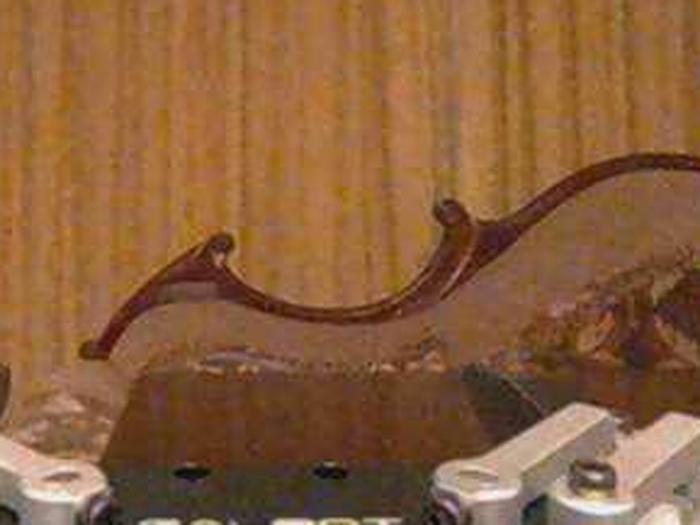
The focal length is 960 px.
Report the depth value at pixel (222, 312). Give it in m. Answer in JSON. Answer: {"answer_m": 2.33}
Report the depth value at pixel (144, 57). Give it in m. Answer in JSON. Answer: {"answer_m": 2.78}
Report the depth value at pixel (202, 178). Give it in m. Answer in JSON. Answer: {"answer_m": 2.84}
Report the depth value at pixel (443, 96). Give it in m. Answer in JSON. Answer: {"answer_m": 2.92}
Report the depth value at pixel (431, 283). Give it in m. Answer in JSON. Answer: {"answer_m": 2.43}
